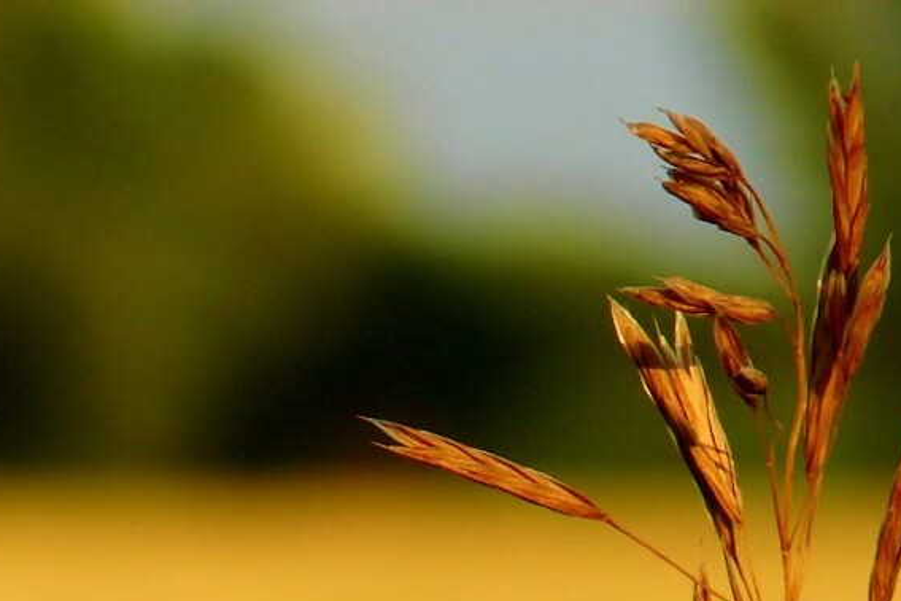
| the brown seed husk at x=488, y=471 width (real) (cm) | 0.2 |
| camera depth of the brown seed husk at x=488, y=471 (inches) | 8.5 |
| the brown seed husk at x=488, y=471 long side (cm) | 1.6 |
